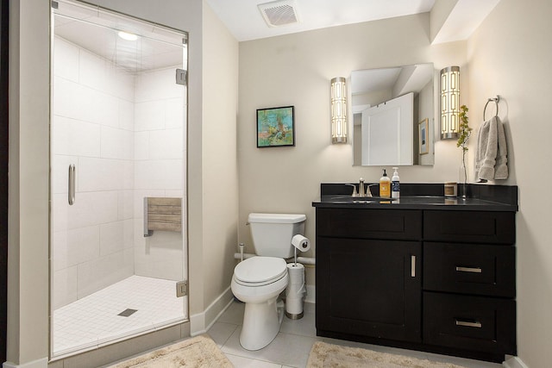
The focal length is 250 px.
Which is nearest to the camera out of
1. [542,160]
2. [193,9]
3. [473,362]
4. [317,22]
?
[542,160]

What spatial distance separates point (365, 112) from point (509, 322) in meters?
1.62

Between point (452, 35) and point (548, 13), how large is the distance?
2.67 ft

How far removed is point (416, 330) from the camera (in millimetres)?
1459

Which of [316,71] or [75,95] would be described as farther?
[316,71]

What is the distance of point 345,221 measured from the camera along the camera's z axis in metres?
1.57

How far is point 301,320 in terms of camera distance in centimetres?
193

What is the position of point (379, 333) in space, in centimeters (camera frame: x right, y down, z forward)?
(63, 91, 150)

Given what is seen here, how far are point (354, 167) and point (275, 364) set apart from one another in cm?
152

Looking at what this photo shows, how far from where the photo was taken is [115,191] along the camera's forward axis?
6.14 ft

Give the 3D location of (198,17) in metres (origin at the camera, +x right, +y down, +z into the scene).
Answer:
(-0.55, -1.18, 1.75)

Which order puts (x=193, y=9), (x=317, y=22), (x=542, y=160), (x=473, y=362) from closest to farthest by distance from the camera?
1. (x=542, y=160)
2. (x=473, y=362)
3. (x=193, y=9)
4. (x=317, y=22)

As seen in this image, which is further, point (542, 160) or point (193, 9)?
point (193, 9)

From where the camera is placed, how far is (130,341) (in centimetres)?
151

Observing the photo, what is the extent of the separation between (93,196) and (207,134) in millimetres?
916

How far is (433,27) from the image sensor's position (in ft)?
6.19

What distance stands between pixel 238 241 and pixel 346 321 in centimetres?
120

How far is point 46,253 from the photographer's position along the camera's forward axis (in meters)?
1.33

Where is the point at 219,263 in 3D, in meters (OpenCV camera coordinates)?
(-0.46, 0.65, 2.04)

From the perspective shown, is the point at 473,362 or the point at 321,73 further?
the point at 321,73

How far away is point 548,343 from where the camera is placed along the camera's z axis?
112cm

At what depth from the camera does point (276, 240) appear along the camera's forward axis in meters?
2.03

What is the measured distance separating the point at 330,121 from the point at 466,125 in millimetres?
989
